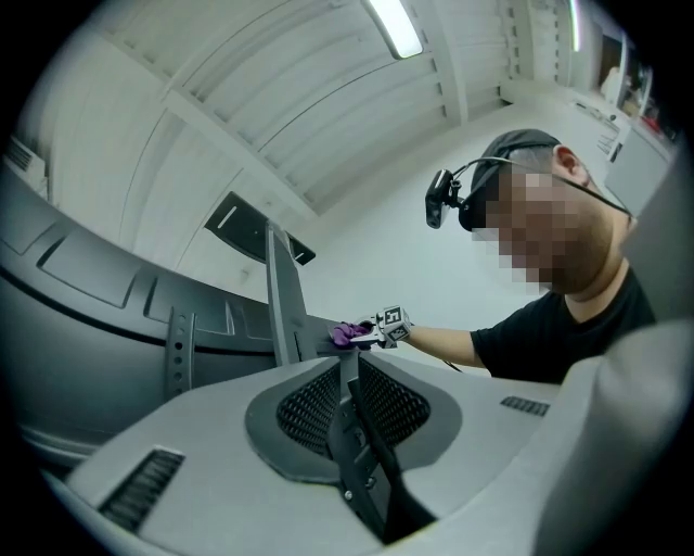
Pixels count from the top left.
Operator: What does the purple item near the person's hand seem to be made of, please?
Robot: It seems to be made of soft fabric.
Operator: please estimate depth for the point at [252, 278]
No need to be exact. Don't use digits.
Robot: one hundred seventy-six centimetres
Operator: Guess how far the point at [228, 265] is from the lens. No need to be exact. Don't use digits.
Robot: one hundred forty-nine centimetres
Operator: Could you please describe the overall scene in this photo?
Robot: A person in a dark cap and black T-shirt, with a camera worn on the head and the face pixelated, is reaching toward a dark upright piece while holding something purple. The view is a wide fisheye shot with grey equipment in the foreground. Behind are pale walls and a white ceiling with beams and a bright light.
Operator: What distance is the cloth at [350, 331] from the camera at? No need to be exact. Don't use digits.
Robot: forty-eight centimetres
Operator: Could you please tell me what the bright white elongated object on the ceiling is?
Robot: It is a ceiling light.
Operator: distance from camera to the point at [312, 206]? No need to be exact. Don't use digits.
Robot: one hundred forty-two centimetres
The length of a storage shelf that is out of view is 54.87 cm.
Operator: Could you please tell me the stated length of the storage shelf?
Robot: 54.87 cm
